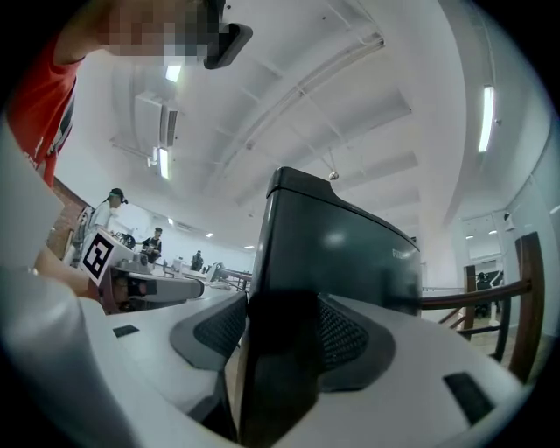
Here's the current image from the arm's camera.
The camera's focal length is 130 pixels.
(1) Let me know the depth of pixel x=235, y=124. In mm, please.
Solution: 2146 mm
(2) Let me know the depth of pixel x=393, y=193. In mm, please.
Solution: 3256 mm
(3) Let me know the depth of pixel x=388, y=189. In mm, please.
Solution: 3184 mm
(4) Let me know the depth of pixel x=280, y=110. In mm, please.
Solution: 1795 mm
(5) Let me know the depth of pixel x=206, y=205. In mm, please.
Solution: 4989 mm
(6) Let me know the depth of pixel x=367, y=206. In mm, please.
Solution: 4135 mm
